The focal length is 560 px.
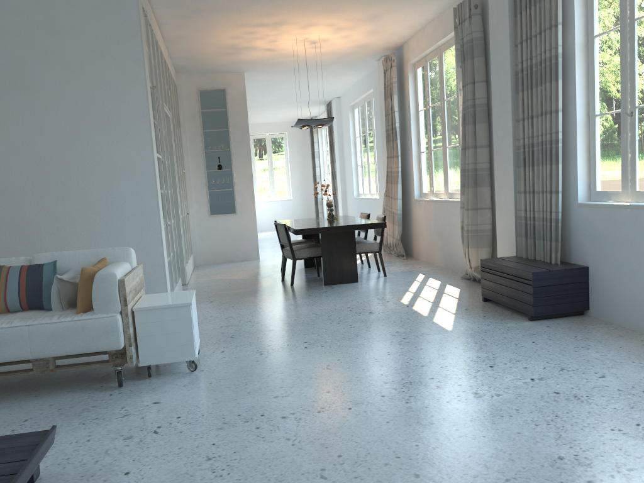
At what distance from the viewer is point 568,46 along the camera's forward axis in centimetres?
452

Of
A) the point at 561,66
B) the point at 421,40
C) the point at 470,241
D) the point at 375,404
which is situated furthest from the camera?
the point at 421,40

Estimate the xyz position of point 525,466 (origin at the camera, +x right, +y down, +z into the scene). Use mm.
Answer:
(831, 892, 2278)

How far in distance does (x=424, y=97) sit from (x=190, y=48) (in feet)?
11.0

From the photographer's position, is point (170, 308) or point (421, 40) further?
point (421, 40)

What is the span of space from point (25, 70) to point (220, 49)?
3.58 meters

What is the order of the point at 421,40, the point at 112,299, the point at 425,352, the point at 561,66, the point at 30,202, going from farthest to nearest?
the point at 421,40 → the point at 30,202 → the point at 561,66 → the point at 425,352 → the point at 112,299

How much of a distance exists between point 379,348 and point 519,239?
2069mm

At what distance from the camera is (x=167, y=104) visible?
7126 millimetres

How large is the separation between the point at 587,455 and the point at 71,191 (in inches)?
175

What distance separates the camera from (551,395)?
2.98 meters

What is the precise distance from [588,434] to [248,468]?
5.02ft

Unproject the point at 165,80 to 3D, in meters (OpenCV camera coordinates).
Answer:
(-1.94, -2.08, 6.89)

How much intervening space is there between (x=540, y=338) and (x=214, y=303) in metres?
3.50

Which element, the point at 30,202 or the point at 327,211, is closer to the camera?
the point at 30,202

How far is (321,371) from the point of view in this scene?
3.64 metres

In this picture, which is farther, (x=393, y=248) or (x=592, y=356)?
(x=393, y=248)

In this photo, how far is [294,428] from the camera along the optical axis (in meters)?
2.80

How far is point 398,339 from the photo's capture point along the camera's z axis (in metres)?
4.26

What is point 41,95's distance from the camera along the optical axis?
4.83 metres

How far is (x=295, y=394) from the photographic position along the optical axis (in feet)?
10.7

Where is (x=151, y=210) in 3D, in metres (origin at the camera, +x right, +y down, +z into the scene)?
(-1.56, -0.35, 5.08)

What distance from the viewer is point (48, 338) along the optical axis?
3414mm
